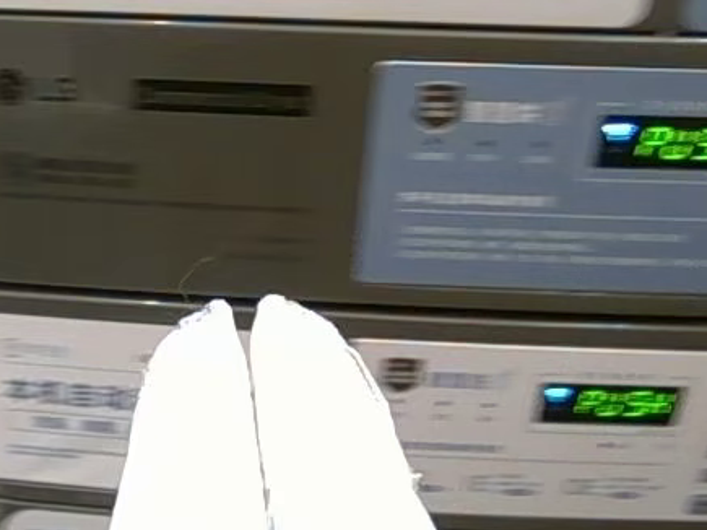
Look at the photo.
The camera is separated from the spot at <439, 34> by 46.0 cm.
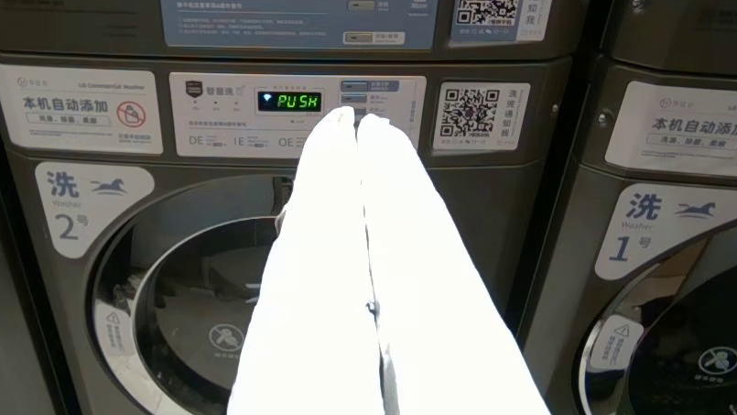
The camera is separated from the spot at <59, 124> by 65.3 cm.
